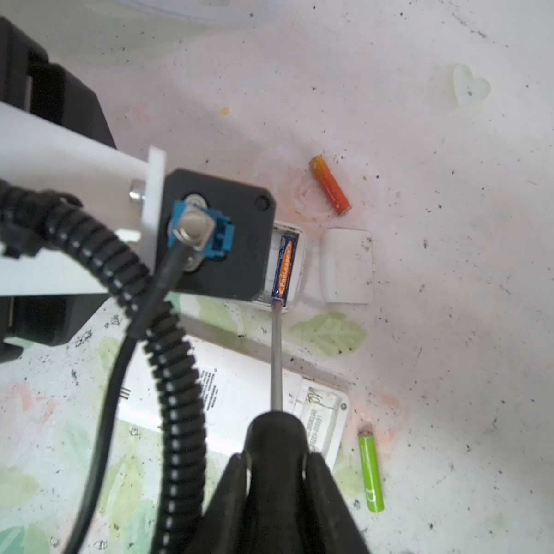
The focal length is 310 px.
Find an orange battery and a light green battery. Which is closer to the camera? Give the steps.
Orange battery: pixel (330, 186), depth ≈ 21.9 cm
Light green battery: pixel (370, 472), depth ≈ 19.6 cm
Comparison: 19.6 < 21.9
Answer: light green battery
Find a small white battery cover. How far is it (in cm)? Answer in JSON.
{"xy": [346, 266], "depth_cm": 21.5}
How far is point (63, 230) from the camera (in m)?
0.068
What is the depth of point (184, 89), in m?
0.226
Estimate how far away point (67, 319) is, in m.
0.128
